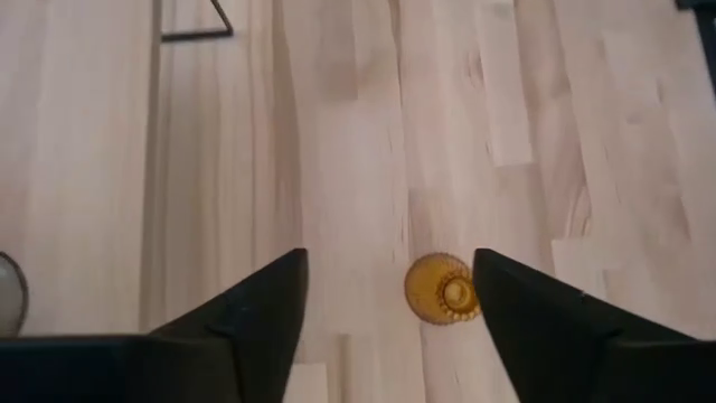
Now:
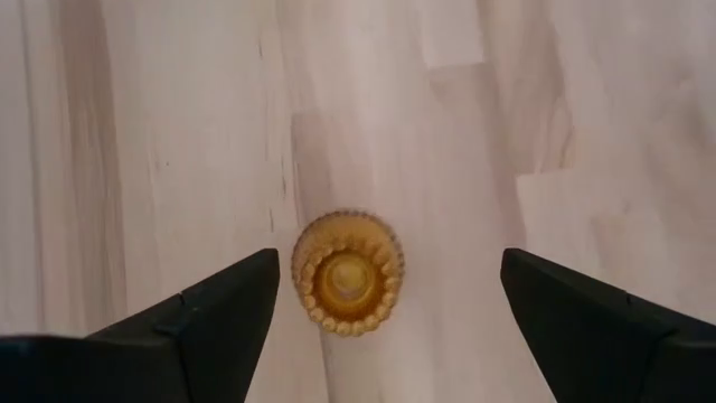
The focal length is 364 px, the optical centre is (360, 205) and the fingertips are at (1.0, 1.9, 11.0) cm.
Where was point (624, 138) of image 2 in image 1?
[627, 219]
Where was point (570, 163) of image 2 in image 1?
[588, 233]
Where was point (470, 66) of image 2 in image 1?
[524, 165]
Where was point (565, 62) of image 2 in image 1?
[587, 164]
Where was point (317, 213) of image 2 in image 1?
[422, 253]
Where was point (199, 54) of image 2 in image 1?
[353, 147]
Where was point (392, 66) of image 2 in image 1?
[473, 163]
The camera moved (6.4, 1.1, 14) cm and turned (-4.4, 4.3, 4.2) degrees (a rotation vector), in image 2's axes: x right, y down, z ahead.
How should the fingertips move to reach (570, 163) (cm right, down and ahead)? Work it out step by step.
Same point in image 1: (588, 233)
Lens distortion: small
Without the rotation = (588, 233) rotated by (4.4, -4.3, -4.2) degrees = (552, 189)
Shift in y = 189 − 163 = 26 px
Pixels from centre = 189 − 205 = -16 px
Depth = (focal length × move down − pixels from centre × move ahead) ÷ shift = (364 × 1.1 − (-16) × 14) ÷ 26 = (400.4 − (-224)) ÷ 26 = 624.4 ÷ 26 = 24.0 cm
Right of the camera ≈ 14.0 cm
Down from the camera ≈ -2.8 cm
Offset = (right, down, depth) − fingertips = (14.0, -2.8, 24.0) − (1.0, 1.9, 11.0) = (13.0, -4.7, 13.0) cm
Would the fingertips close on that exact spot? no
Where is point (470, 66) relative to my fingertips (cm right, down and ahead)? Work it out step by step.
Same point in image 1: (524, 165)
Lens distortion: small
Without the rotation = (524, 165) rotated by (4.4, -4.3, -4.2) degrees = (490, 127)
Shift in y = 127 − 66 = 61 px
Pixels from centre = 127 − 205 = -78 px
Depth = (focal length × move down − pixels from centre × move ahead) ÷ shift = (364 × 1.1 − (-78) × 14) ÷ 61 = (400.4 − (-1092)) ÷ 61 = 1492.4 ÷ 61 = 24.5 cm
Right of the camera = (x − centre x) × depth ÷ focal length = (470 − 360) × 24.5 ÷ 364 = 7.4 cm
Down from the camera = (y − centre y) × depth ÷ focal length = (66 − 205) × 24.5 ÷ 364 = -9.4 cm
Offset = (right, down, depth) − fingertips = (7.4, -9.4, 24.5) − (1.0, 1.9, 11.0) = (6.4, -11.3, 13.5) cm
Would the fingertips close on that exact spot? no
